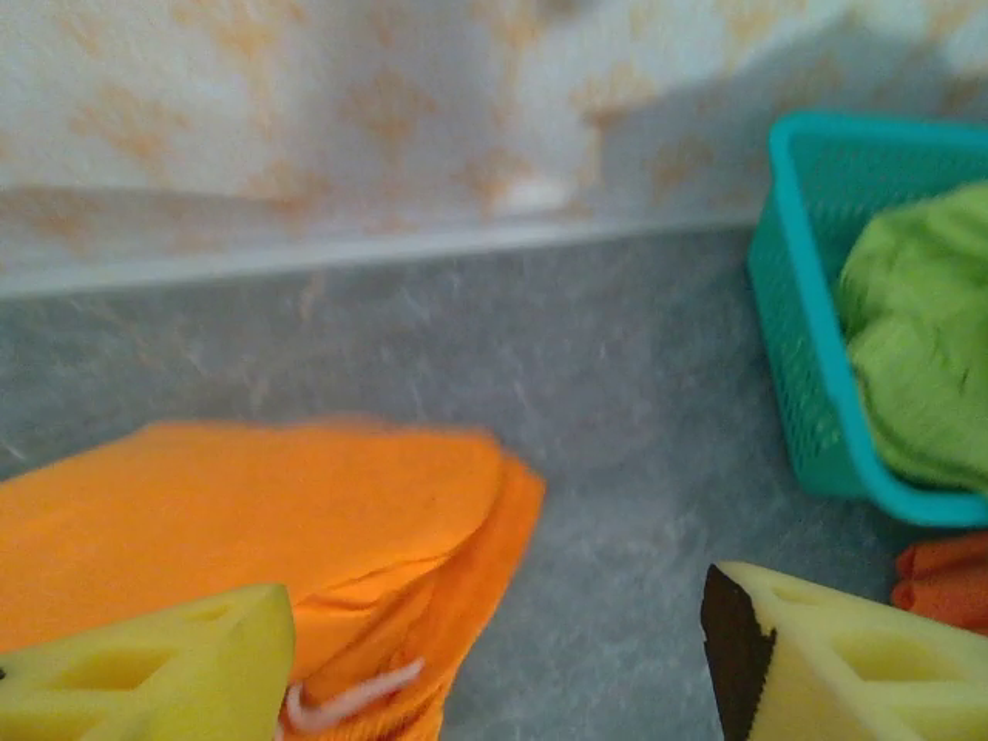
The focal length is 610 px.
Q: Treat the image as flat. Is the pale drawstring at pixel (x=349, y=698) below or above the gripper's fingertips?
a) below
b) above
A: a)
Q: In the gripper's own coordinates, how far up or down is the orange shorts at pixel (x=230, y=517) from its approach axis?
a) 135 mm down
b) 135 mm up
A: a)
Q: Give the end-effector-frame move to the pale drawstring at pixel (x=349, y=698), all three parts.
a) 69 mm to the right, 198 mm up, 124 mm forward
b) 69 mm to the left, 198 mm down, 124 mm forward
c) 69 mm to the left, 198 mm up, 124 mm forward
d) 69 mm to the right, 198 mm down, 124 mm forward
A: b)
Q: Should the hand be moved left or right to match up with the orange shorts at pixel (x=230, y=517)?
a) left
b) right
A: a)
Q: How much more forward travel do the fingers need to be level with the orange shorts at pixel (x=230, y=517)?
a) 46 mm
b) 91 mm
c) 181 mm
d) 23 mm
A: c)
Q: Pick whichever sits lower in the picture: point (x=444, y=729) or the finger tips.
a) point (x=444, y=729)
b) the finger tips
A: a)
